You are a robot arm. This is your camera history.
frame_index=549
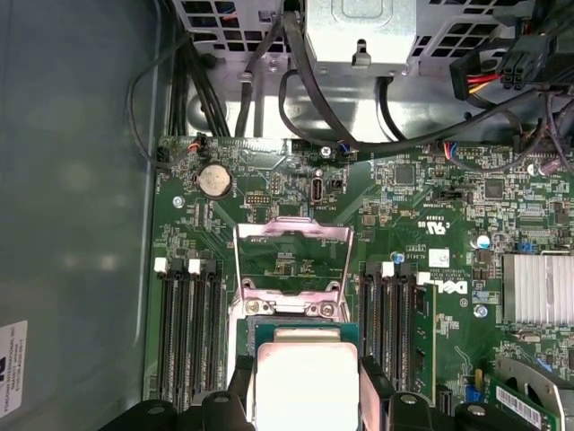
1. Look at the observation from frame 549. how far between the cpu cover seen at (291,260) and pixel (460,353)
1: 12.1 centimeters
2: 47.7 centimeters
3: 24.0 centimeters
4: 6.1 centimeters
1
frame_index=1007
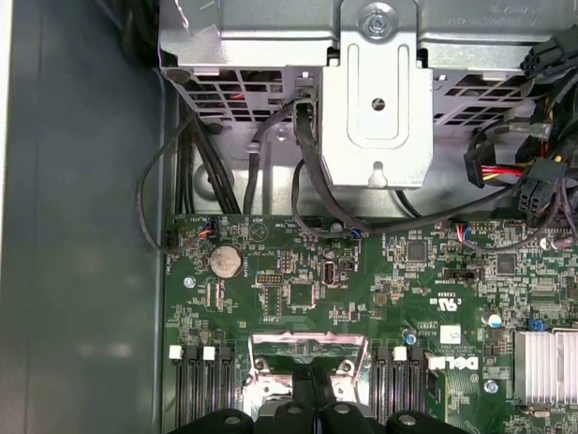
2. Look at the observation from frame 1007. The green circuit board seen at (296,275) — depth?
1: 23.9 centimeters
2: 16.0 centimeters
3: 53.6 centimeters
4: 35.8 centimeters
1
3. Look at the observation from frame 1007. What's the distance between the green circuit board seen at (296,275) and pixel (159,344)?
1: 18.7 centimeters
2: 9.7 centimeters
2
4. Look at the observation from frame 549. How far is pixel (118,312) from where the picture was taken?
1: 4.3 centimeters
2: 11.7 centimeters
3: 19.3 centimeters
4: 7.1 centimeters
3
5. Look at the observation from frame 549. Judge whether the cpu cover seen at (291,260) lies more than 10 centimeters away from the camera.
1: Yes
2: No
1
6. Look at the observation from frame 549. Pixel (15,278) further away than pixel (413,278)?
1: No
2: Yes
1
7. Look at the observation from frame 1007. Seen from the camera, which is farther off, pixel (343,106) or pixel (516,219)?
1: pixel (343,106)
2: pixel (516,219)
2
